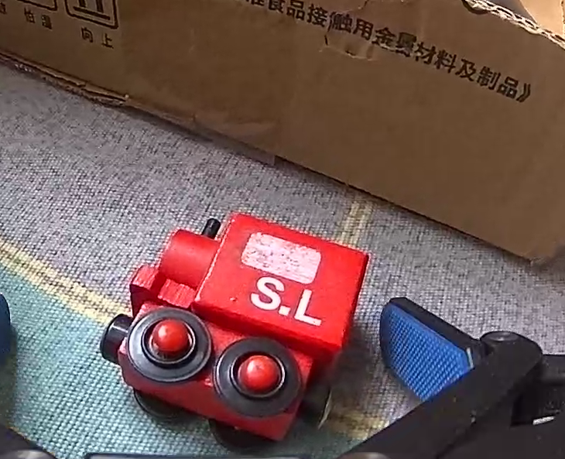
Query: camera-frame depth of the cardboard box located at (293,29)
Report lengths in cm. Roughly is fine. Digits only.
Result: 14
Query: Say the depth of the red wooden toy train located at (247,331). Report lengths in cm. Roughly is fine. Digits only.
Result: 13
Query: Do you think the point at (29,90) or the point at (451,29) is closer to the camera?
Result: point at (451,29)
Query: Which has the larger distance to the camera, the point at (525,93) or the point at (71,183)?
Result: point at (71,183)
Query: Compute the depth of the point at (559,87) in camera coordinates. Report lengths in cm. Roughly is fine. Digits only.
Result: 12
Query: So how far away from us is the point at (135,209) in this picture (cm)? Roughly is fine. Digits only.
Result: 17
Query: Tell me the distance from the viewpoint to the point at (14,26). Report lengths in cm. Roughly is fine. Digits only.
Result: 18
